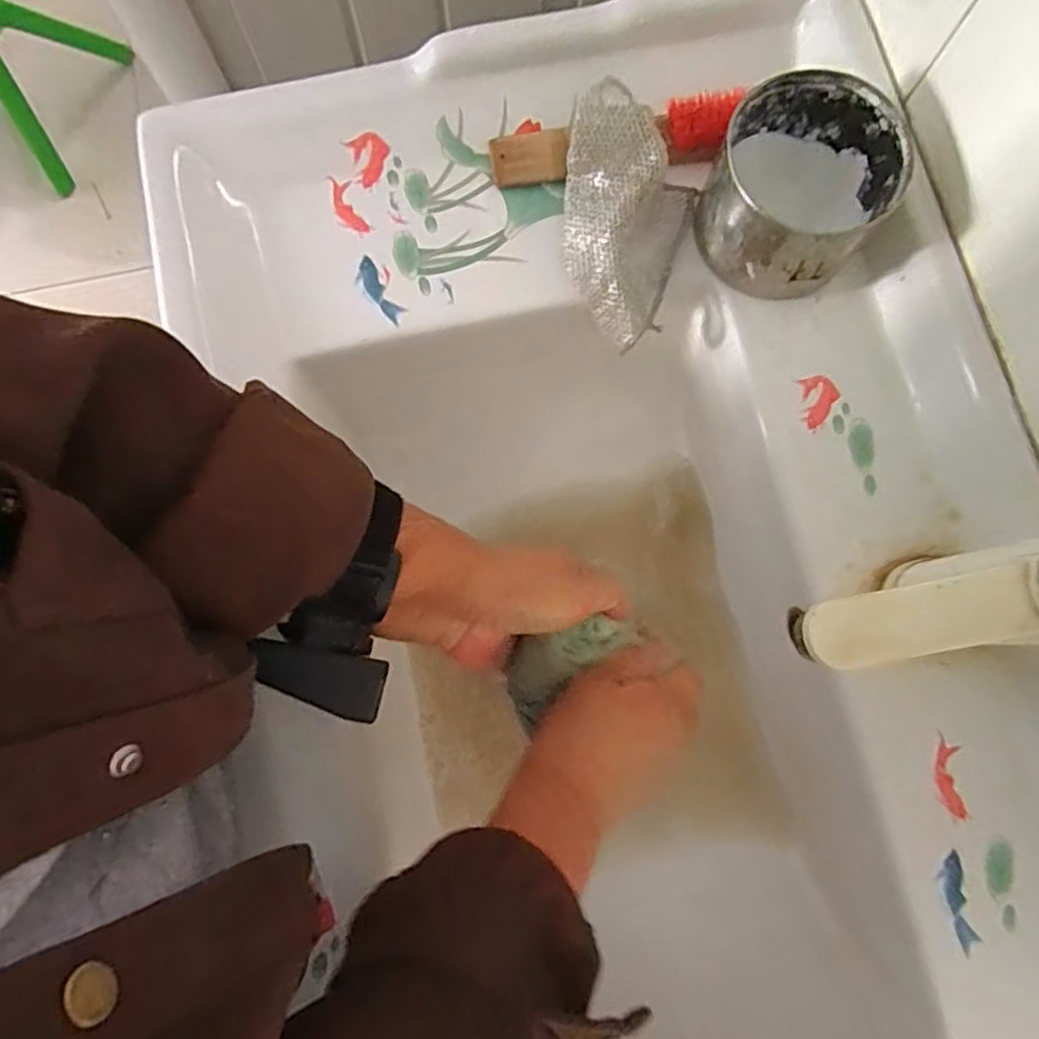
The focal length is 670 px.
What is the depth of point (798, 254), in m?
0.366
